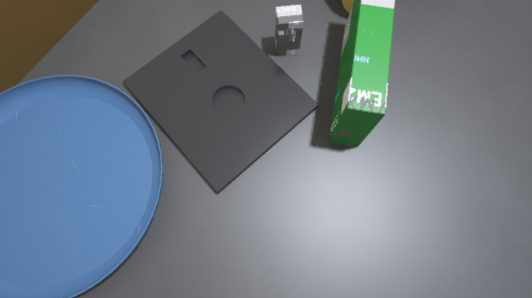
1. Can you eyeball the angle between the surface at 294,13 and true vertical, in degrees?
90
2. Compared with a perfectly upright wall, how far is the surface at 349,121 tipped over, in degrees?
0
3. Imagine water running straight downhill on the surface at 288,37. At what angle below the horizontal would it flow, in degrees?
90
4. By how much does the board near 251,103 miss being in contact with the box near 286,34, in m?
0.01
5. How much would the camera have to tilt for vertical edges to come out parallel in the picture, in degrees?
74
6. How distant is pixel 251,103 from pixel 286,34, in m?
0.08
